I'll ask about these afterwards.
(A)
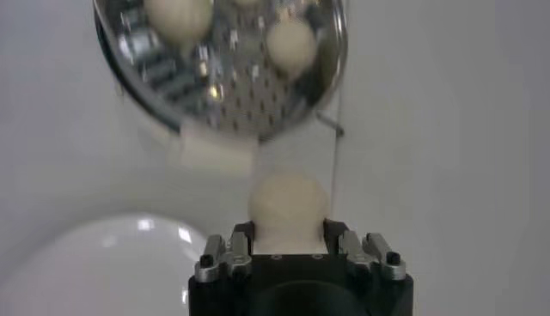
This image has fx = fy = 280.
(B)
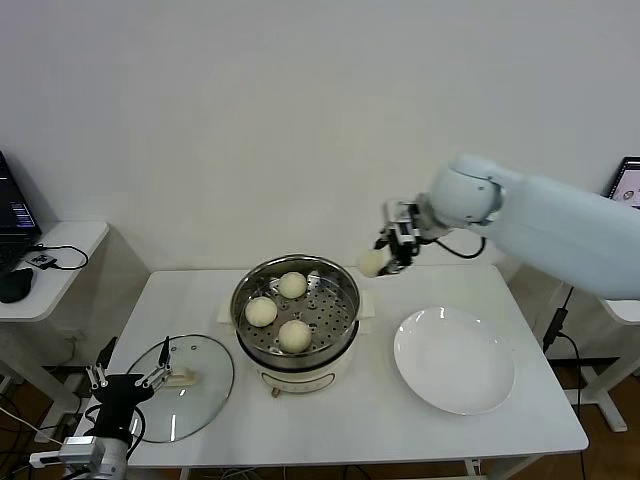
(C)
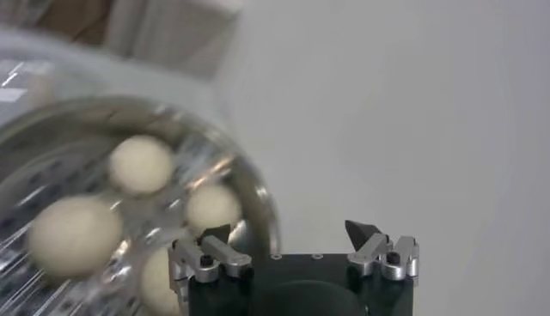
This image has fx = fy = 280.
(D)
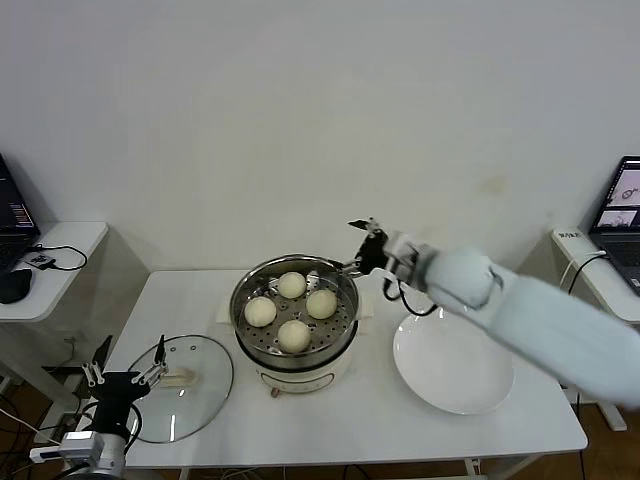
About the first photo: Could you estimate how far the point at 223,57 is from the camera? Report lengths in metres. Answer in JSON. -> {"value_m": 0.373}
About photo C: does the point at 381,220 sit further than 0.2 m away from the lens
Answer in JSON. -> {"value": true}
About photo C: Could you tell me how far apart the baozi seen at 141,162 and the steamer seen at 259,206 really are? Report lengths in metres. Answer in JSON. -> {"value_m": 0.161}
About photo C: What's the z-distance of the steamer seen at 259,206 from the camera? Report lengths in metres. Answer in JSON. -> {"value_m": 0.391}
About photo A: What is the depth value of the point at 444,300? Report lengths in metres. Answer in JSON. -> {"value_m": 0.464}
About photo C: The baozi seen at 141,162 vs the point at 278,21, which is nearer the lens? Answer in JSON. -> {"value": "baozi seen at 141,162"}
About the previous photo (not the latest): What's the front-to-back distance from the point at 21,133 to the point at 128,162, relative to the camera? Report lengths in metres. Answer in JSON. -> {"value_m": 0.079}
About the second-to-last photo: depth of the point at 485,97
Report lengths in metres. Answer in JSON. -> {"value_m": 0.378}
